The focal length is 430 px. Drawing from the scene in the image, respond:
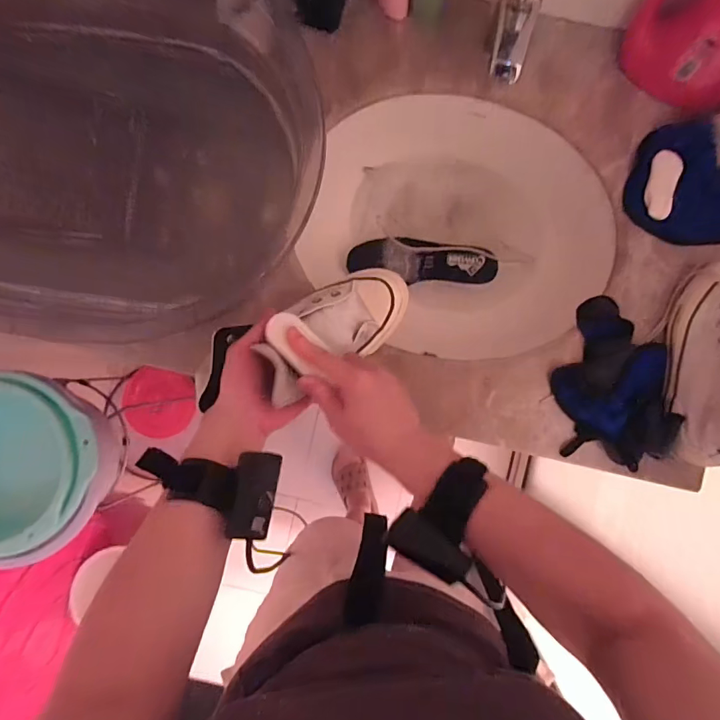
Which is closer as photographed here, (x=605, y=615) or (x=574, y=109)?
(x=605, y=615)

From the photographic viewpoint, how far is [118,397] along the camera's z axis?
4.443 feet

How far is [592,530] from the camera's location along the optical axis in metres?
0.756

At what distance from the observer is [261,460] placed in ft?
1.236

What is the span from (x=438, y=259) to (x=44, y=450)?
880mm

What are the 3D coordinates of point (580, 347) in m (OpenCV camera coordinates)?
(0.280, -0.015, 0.524)

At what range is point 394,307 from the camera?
0.499m

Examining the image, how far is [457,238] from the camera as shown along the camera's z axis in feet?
2.294

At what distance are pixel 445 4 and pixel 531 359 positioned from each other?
466 millimetres

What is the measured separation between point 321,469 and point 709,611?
0.994 metres

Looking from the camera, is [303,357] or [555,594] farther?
[303,357]

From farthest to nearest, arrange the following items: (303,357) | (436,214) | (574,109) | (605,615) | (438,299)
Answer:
1. (438,299)
2. (436,214)
3. (574,109)
4. (303,357)
5. (605,615)

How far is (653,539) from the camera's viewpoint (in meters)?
0.609

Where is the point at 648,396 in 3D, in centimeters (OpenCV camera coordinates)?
(34.0, 4.3, 48.0)

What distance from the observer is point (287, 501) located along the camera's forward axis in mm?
1298

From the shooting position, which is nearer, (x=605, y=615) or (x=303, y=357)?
(x=605, y=615)

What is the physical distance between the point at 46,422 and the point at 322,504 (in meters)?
0.719

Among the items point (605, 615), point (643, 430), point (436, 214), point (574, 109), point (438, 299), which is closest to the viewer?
point (605, 615)

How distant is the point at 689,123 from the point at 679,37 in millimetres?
97

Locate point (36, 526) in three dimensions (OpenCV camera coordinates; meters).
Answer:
(-0.564, 0.294, 0.815)

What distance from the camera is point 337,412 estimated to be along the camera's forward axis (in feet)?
1.321

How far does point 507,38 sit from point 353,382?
16.15 inches

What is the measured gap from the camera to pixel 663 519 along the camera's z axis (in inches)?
23.65
